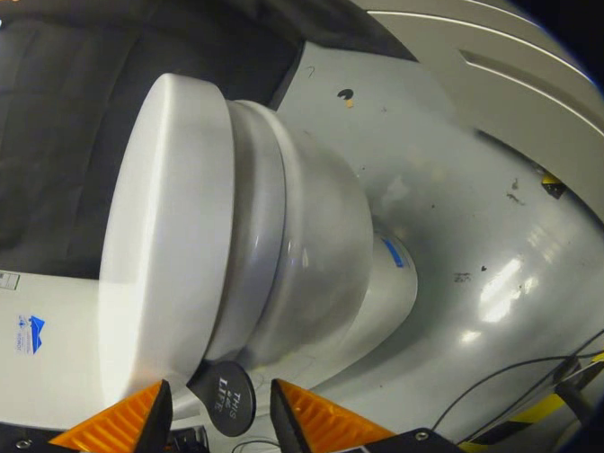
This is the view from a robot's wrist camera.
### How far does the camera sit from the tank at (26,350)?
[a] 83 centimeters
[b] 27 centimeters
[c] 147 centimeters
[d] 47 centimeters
[b] 27 centimeters

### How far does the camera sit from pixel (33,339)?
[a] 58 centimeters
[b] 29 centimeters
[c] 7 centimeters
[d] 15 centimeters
[b] 29 centimeters

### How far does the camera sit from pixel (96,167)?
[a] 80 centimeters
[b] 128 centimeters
[a] 80 centimeters

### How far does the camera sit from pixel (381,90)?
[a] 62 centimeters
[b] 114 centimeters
[a] 62 centimeters

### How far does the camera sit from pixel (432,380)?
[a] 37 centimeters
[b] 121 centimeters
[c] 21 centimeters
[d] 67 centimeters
[a] 37 centimeters

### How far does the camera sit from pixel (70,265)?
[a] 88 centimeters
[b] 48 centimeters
[a] 88 centimeters

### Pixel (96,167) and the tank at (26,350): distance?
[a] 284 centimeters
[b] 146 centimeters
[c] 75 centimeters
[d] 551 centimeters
[c] 75 centimeters

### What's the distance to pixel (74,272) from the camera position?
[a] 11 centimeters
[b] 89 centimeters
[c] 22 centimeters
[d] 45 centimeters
[b] 89 centimeters

